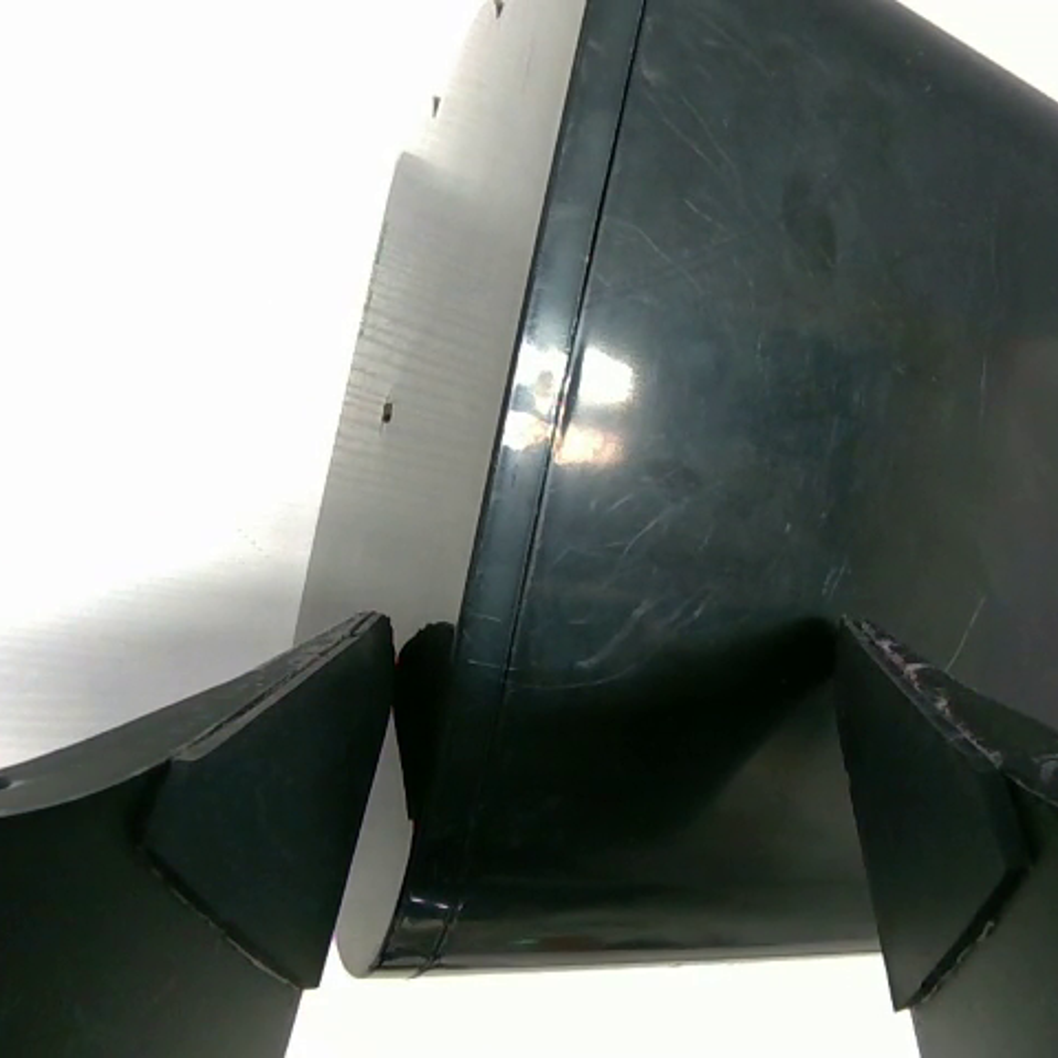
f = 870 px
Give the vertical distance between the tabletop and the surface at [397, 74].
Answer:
0.0 cm
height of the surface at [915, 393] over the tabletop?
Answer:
18.2 cm
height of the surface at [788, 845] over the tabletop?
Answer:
18.2 cm
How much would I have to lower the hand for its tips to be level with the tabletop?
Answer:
16.7 cm
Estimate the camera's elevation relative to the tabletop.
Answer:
30.2 cm
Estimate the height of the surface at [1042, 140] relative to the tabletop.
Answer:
18.2 cm
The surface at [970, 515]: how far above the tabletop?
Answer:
18.2 cm
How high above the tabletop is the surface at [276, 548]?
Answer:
0.0 cm
